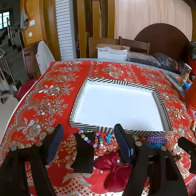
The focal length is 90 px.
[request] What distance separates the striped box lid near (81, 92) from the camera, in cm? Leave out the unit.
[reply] 33.4
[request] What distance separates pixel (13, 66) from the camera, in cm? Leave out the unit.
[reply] 148.4
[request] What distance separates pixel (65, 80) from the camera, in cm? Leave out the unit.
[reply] 44.6
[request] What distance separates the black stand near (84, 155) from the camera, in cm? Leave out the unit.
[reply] 18.2
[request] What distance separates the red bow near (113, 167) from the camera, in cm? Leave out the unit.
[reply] 16.6
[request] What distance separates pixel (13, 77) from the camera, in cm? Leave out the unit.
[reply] 146.1
